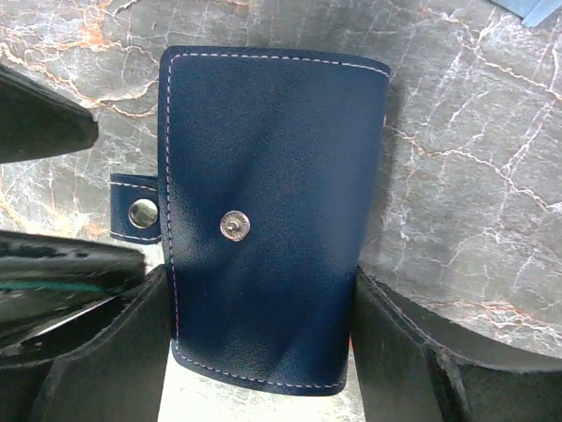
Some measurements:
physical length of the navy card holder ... 10.2 centimeters.
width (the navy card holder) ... 6.6 centimeters.
